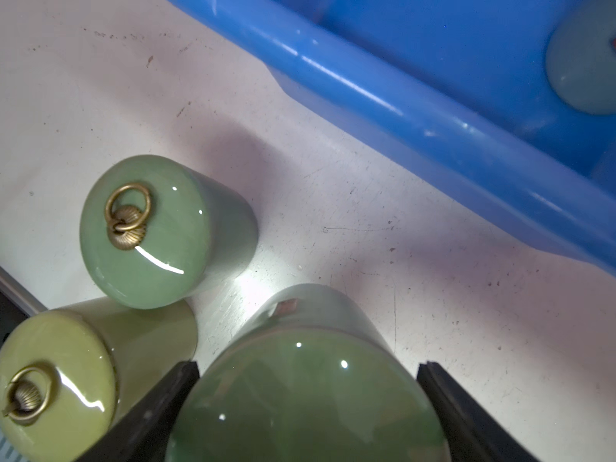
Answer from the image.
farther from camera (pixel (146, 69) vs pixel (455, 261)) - Pixel (146, 69).
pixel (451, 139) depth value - 87 millimeters.
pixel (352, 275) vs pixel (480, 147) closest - Pixel (480, 147).
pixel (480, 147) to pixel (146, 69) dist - 280 millimeters.
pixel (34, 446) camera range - 135 millimeters.
